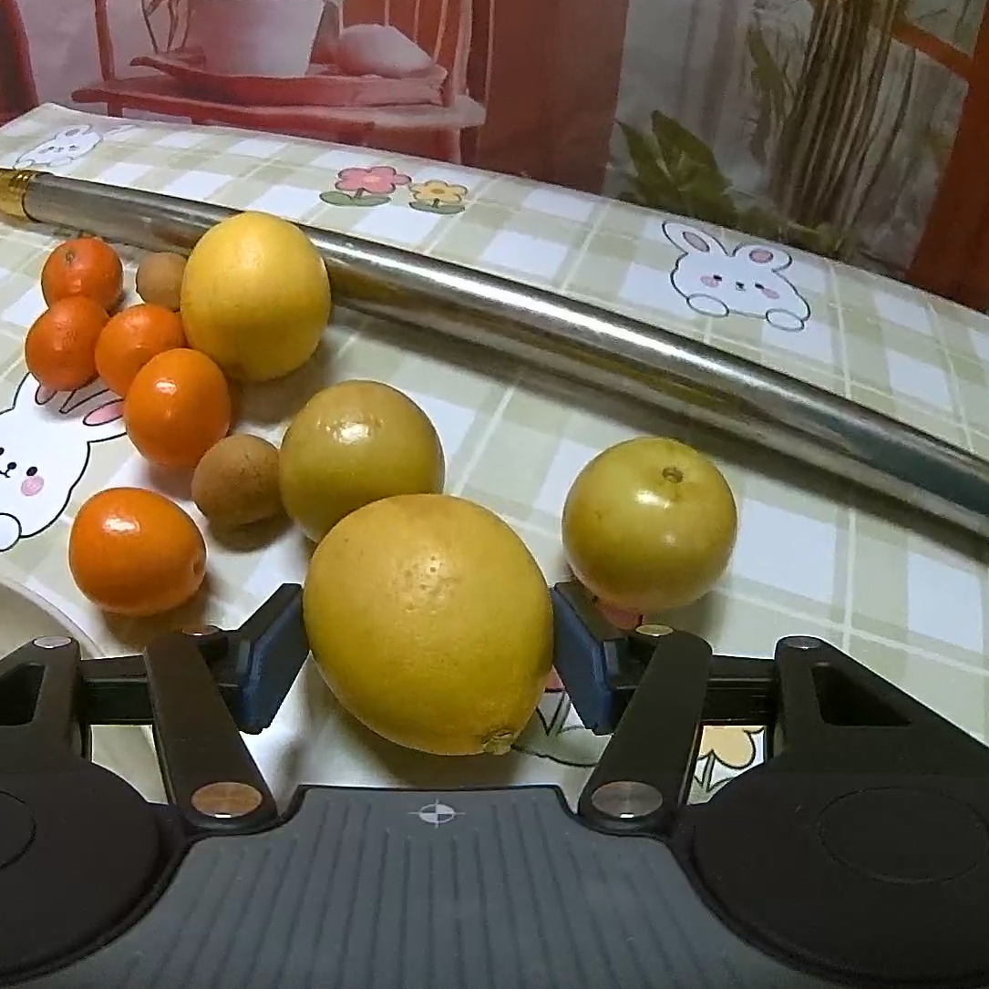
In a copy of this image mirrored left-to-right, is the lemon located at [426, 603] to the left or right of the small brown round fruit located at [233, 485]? left
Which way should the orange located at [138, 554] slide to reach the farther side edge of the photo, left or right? right
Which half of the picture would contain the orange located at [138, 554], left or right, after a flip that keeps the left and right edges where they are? left
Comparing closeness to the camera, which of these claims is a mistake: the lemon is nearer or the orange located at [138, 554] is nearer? the orange is nearer
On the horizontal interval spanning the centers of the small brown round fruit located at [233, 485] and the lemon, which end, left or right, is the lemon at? right
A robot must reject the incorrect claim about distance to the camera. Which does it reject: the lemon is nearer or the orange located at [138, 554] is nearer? the orange is nearer
